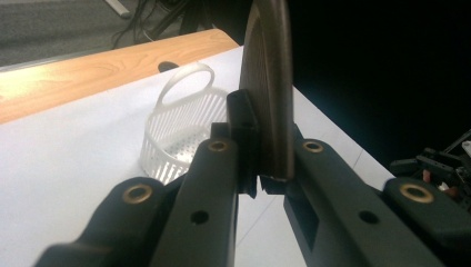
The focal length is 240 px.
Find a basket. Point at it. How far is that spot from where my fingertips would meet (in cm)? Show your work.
Where the fingertips would meet: at (246, 123), depth: about 10.8 cm
Basket: at (180, 119), depth: about 33.9 cm
Forward = object depth - fingertip depth = 33.9 - 10.8 = 23.1 cm
Right of the fingertips: about -8.2 cm
Down from the fingertips: about -1.5 cm
Straight-line distance = sqrt(forward^2 + right^2 + down^2) = sqrt(23.1^2 + (-8.2)^2 + (-1.5)^2) = 24.6 cm
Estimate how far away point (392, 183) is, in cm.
6.5
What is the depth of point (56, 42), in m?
1.208
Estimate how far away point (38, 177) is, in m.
0.267
